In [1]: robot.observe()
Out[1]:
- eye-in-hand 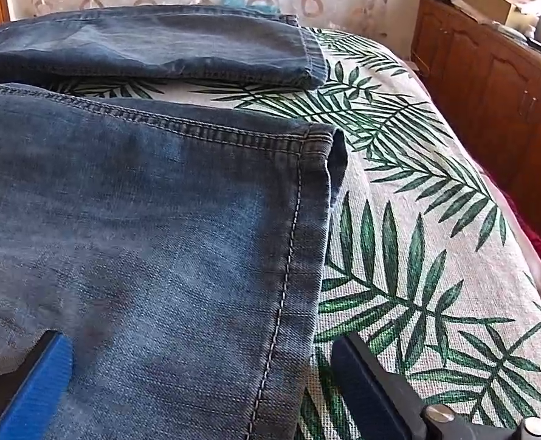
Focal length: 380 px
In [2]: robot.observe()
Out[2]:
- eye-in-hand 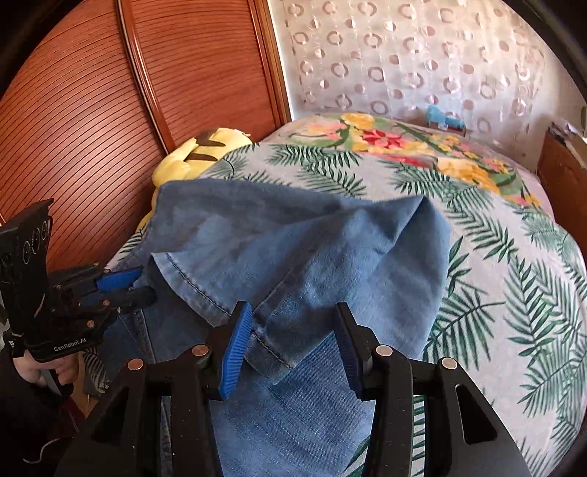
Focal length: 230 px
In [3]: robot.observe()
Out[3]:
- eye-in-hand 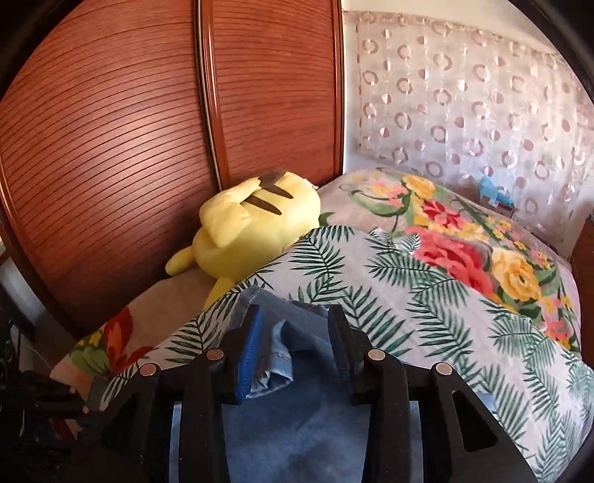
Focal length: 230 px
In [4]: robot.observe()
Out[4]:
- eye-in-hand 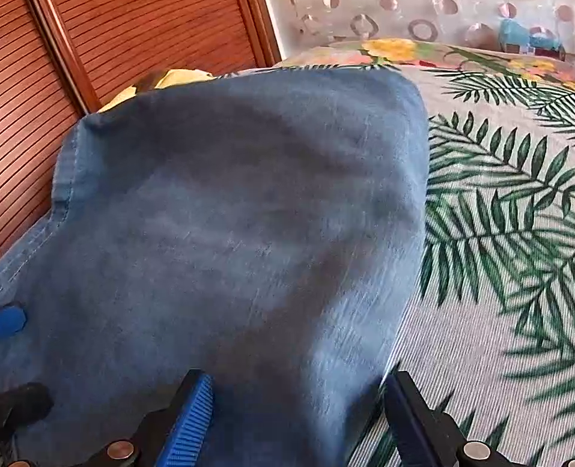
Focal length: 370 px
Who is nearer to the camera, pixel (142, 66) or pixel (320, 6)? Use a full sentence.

Depth-wise, of pixel (142, 66) and pixel (320, 6), the nearer is pixel (142, 66).

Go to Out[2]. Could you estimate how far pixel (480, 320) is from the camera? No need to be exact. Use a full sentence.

Pixel (480, 320) sits 154 millimetres from the camera.

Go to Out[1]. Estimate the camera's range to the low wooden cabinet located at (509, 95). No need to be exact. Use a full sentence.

The low wooden cabinet located at (509, 95) appears at a camera distance of 1161 millimetres.

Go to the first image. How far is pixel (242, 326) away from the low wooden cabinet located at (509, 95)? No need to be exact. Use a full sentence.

The 3D distance between pixel (242, 326) and the low wooden cabinet located at (509, 95) comes to 1471 millimetres.

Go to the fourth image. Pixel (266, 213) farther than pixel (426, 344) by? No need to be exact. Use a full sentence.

With pixel (426, 344) set to zero depth, pixel (266, 213) sits at 33 millimetres.

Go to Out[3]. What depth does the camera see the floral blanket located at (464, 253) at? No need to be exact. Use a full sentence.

By my estimate, the floral blanket located at (464, 253) is 732 millimetres from the camera.

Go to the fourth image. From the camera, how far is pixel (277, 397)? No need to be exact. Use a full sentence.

The distance between the lens and pixel (277, 397) is 105 millimetres.

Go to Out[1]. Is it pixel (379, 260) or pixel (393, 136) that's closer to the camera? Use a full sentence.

Of pixel (379, 260) and pixel (393, 136), the shallower in depth is pixel (379, 260).

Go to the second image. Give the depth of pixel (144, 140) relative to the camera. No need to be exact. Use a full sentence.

In camera coordinates, pixel (144, 140) has a depth of 606 millimetres.

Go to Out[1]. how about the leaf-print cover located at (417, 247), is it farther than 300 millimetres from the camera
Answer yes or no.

No.

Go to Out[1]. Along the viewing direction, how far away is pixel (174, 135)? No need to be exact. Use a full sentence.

In camera coordinates, pixel (174, 135) has a depth of 160 millimetres.

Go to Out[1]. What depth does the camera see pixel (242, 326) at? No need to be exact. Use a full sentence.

The z-distance from the camera to pixel (242, 326) is 117 millimetres.

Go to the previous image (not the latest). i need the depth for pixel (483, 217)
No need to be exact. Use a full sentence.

The camera is separated from pixel (483, 217) by 889 millimetres.

